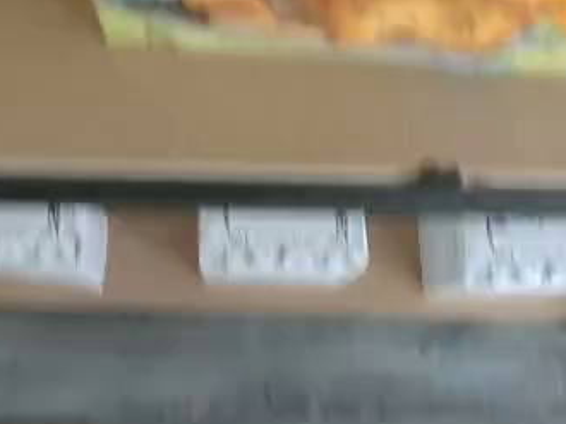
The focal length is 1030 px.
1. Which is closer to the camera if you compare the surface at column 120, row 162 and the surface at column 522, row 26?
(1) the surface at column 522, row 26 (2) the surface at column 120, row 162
(1) the surface at column 522, row 26
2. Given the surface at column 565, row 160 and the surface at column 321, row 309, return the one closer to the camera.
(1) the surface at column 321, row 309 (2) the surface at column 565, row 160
(2) the surface at column 565, row 160
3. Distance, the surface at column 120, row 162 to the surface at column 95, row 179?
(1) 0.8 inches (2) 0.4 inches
(1) 0.8 inches
